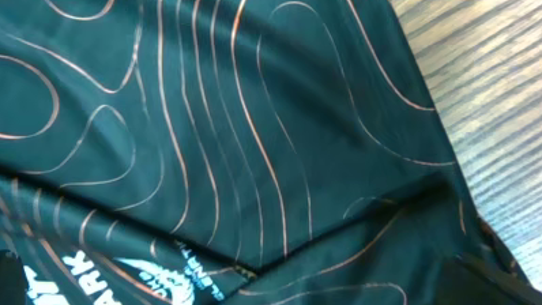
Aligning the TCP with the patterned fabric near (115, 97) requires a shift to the left.
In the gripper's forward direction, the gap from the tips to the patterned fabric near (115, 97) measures 11 centimetres.
